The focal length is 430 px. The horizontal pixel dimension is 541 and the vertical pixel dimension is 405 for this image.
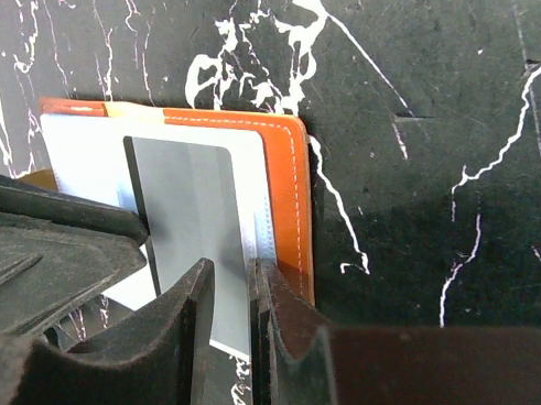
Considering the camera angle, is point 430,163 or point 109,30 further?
point 109,30

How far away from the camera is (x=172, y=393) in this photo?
2.86 inches

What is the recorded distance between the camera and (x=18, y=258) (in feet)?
0.46

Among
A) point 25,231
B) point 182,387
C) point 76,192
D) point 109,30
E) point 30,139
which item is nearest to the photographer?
point 182,387

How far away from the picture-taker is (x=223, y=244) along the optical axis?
15.7 centimetres

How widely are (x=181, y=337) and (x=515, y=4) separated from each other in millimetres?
93

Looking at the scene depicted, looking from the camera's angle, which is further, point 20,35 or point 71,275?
point 20,35

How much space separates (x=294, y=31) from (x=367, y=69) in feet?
0.08

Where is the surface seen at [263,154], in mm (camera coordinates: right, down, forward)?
(-2, -14, 132)

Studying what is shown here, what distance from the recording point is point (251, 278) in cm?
14.0

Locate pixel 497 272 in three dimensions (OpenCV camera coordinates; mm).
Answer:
(55, 17, 107)

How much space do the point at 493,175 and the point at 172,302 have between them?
3.11 inches

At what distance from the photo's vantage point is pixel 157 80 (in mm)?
164

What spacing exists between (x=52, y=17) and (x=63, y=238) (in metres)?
0.12

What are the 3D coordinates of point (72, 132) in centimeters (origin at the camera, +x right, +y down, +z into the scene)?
(-9.0, -3.2, 19.3)

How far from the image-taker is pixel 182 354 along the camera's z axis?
8.4cm

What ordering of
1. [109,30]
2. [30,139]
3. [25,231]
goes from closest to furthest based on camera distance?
[25,231]
[109,30]
[30,139]

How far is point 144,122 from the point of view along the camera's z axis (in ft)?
0.53

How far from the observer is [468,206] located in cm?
10.6

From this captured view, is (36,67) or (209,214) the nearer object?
(209,214)

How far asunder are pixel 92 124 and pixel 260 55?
0.09m

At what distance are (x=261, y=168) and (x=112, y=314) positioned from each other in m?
0.18

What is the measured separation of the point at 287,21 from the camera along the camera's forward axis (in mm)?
122
